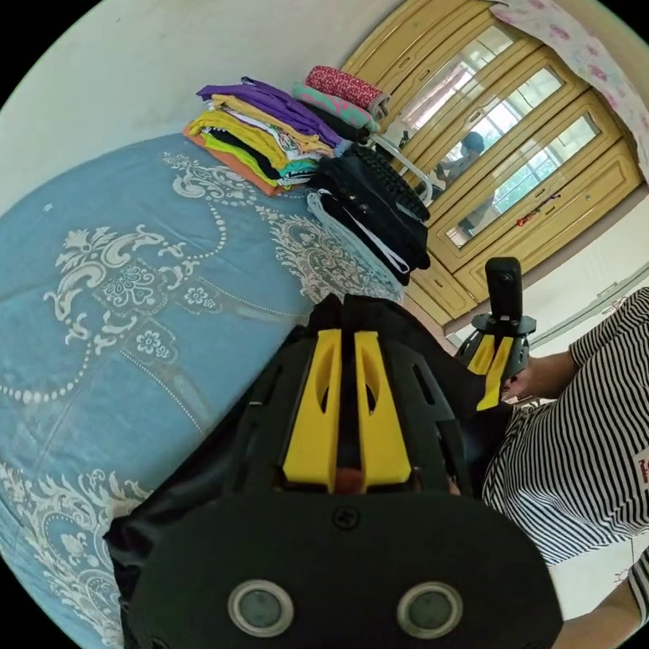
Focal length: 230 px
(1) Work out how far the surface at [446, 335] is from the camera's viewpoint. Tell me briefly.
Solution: The depth of the surface at [446, 335] is 2817 millimeters.
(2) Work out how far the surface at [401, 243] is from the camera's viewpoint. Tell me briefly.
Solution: The depth of the surface at [401, 243] is 930 millimeters.
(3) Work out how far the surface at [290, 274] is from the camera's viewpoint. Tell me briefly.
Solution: The depth of the surface at [290, 274] is 767 millimeters.
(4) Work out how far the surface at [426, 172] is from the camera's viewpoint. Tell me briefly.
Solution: The depth of the surface at [426, 172] is 1783 millimeters.
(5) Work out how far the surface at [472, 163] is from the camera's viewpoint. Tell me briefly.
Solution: The depth of the surface at [472, 163] is 1610 millimeters.
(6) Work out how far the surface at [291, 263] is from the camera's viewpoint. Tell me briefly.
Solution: The depth of the surface at [291, 263] is 794 millimeters.
